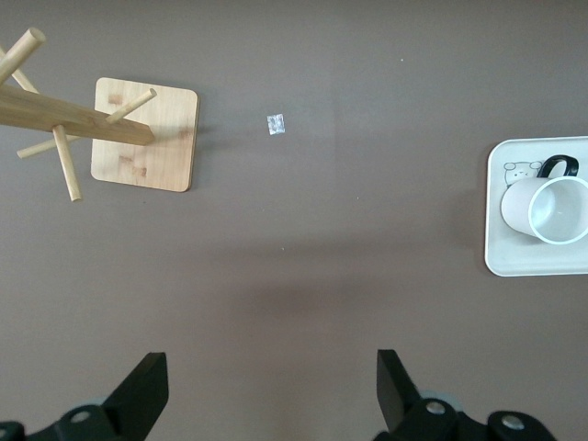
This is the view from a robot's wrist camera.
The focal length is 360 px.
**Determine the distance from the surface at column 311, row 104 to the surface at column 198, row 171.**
Around 21.0cm.

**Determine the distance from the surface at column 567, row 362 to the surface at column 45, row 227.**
Around 92.1cm.

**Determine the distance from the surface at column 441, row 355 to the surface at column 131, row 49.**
Around 71.6cm.

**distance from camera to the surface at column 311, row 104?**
Around 55.7cm.

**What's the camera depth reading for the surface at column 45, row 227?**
Around 59.9cm.

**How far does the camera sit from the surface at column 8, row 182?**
Around 58.9cm.

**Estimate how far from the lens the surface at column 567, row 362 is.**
Around 60.6cm.

